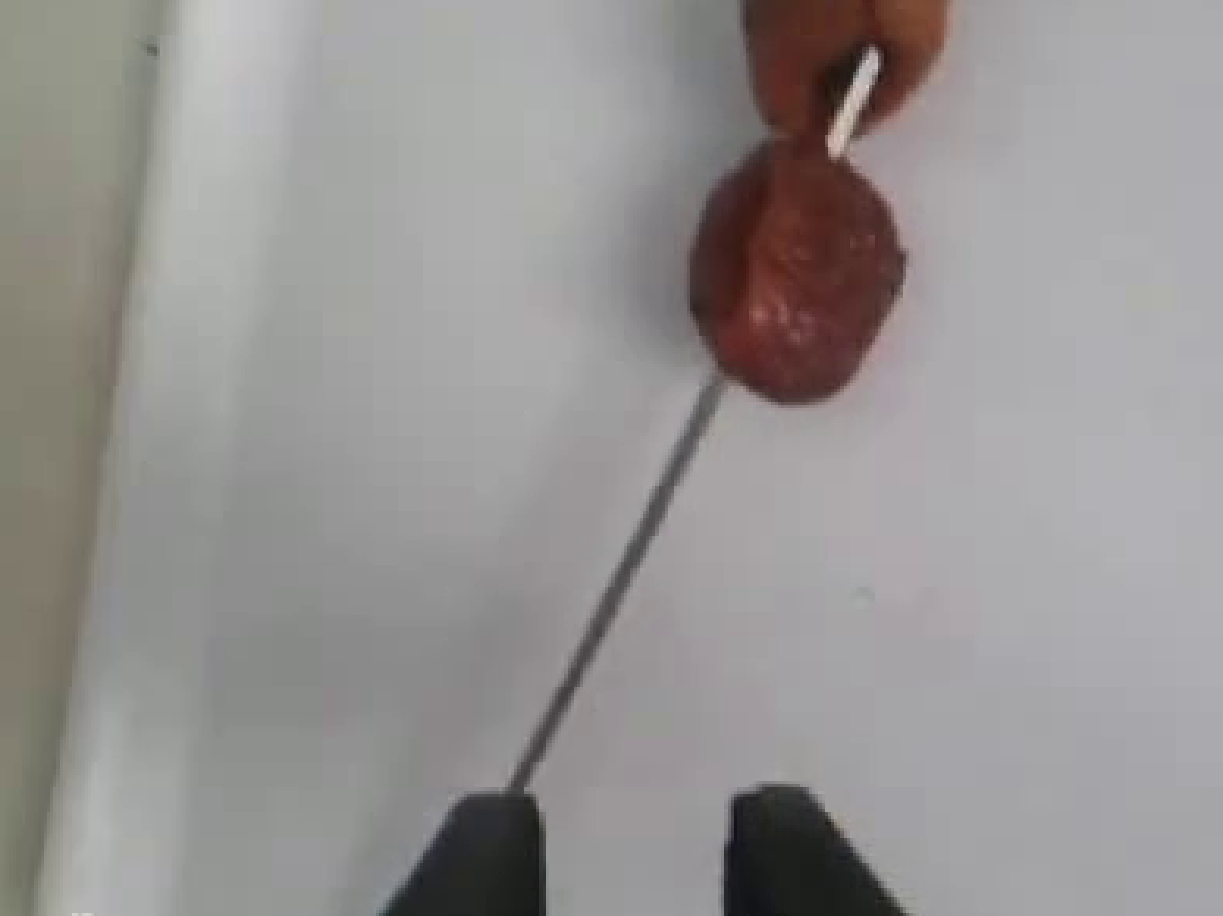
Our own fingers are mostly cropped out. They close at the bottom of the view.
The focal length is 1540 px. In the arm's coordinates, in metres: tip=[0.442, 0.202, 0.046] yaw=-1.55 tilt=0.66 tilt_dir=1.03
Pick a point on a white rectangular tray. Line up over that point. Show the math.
White rectangular tray: pixel (1177, 613)
Where the gripper would land: (926, 773)
Gap right in the image ≈ 0.025 m
Gap up in the image ≈ 0.020 m
Image right, in the arm's axes = (cos(yaw), sin(yaw)) = (cos(-1.55), sin(-1.55)) = (0.021, -1.000)
Image up, in the arm's axes = (-sin(yaw), cos(yaw)) = (1.000, 0.021)
Move = gap right × image right + gap up × image up = 0.025 × (0.021, -1.000) + 0.020 × (1.000, 0.021) = (0.021, -0.025) m
Target = tip + move = (0.442, 0.202) + (0.021, -0.025) = (0.463, 0.177) m
Distance to move = √(0.021² + (-0.025)²) = 0.033 m
Lined up before the move (within 0.02 m)? 0.033 ≥ 0.02, so no
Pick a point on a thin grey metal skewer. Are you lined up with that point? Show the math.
Thin grey metal skewer: pixel (697, 428)
Where the gripper would land: (926, 773)
Gap right in the image ≈ -0.028 m
Gap up in the image ≈ 0.038 m
Image right, in the arm's axes = (cos(yaw), sin(yaw)) = (cos(-1.55), sin(-1.55)) = (0.021, -1.000)
Image up, in the arm's axes = (-sin(yaw), cos(yaw)) = (1.000, 0.021)
Move = gap right × image right + gap up × image up = -0.028 × (0.021, -1.000) + 0.038 × (1.000, 0.021) = (0.037, 0.029) m
Target = tip + move = (0.442, 0.202) + (0.037, 0.029) = (0.479, 0.231) m
Distance to move = √(0.037² + 0.029²) = 0.047 m
Lined up (within 0.02 m)? 0.047 ≥ 0.02, so no
